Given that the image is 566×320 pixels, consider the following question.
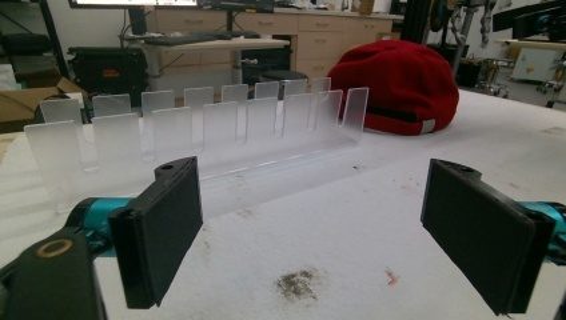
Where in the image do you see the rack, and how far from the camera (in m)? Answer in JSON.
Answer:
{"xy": [200, 126], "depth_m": 0.239}

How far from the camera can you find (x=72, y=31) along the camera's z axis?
8.132 ft

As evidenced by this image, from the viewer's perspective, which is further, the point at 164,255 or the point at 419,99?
the point at 419,99

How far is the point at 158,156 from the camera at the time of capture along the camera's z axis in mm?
231

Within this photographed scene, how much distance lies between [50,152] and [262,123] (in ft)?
0.522

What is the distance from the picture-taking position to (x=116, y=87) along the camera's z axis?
234.8 centimetres

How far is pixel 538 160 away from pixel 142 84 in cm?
252.3

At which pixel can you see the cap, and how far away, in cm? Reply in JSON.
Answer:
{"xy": [401, 83], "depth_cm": 37.7}

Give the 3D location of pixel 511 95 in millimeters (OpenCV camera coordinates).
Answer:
(2539, -720, 3189)

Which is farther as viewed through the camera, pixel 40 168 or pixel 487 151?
pixel 487 151

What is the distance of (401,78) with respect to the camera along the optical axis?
0.376 metres

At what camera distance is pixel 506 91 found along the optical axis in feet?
10.636

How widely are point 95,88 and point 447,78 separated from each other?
266.2 cm

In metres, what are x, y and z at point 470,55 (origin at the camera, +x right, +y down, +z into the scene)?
(2.206, -1.236, 3.386)

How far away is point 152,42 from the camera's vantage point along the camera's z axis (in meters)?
1.328

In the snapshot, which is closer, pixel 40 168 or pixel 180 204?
pixel 180 204

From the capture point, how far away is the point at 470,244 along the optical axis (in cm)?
8.0

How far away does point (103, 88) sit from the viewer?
7.707 feet

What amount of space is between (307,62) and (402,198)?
2.542 m
